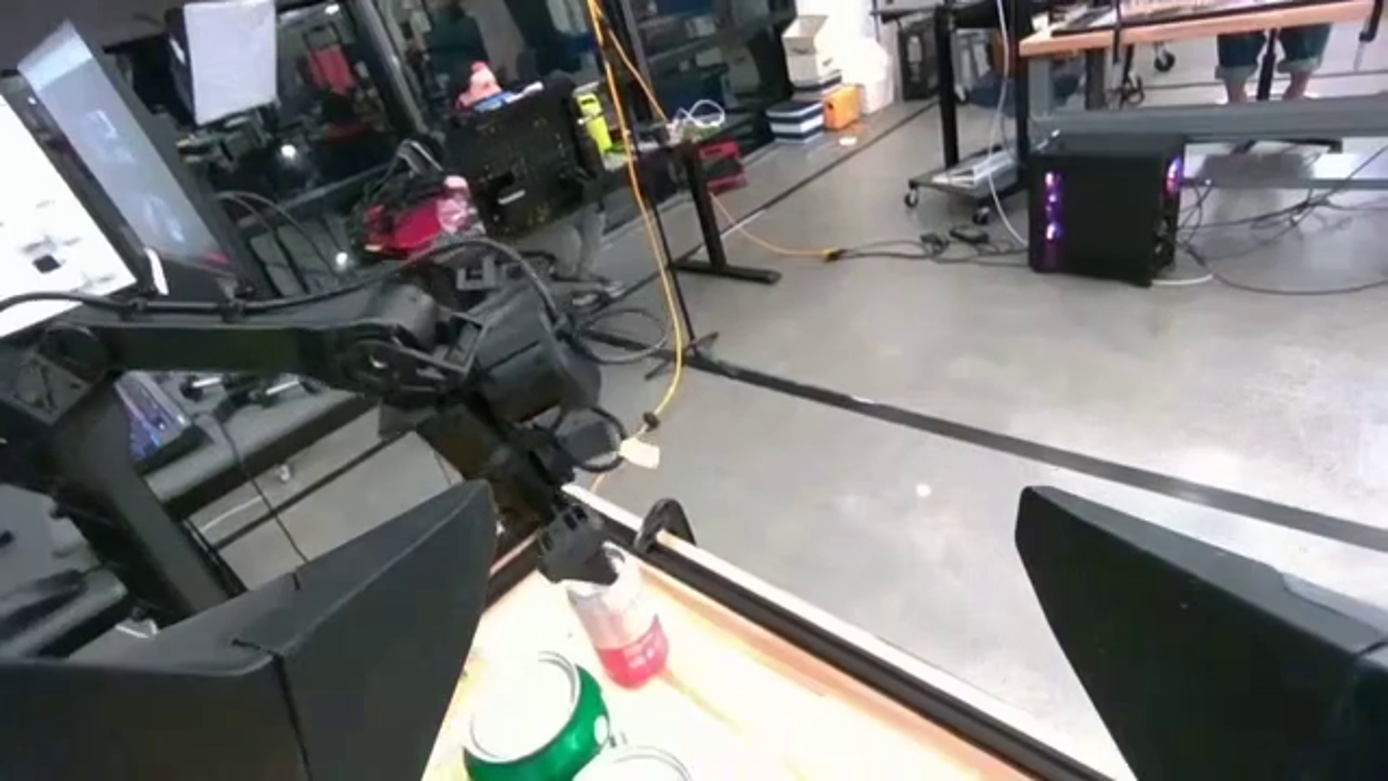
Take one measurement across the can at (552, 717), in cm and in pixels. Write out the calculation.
True size ≈ 6.0 cm
Opposite edges: (469, 717), (608, 717)
Size in the image = 608 − 469 = 139 px
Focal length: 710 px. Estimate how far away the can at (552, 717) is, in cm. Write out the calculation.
Distance = focal length × true size / size in the image = 710 × 6.0 / 139 = 30.6 cm
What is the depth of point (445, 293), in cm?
258.4
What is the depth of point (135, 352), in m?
0.450
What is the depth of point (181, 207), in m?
0.933
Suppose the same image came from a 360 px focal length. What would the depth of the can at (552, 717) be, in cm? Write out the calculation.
Distance = focal length × true size / size in the image = 360 × 6.0 / 139 = 15.5 cm
